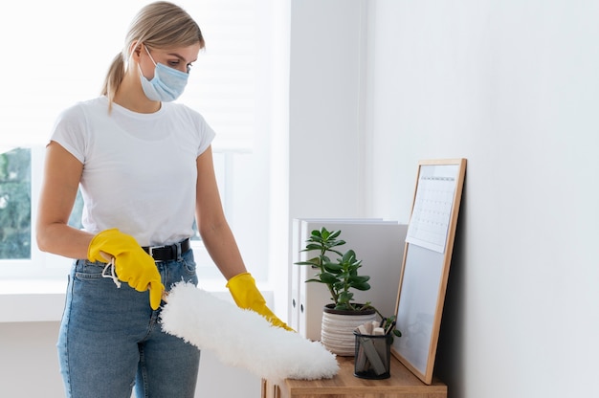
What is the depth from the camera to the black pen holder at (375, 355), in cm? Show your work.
Opposite edges: (373, 334), (373, 379)
Physical size parallel to the image plane ≈ 8.8 cm
Size in pixels = 379 - 334 = 45 px
Focal length ≈ 710 px
Depth = focal length * physical size / size in pixels = 710 * 8.8 / 45 = 138.8 cm
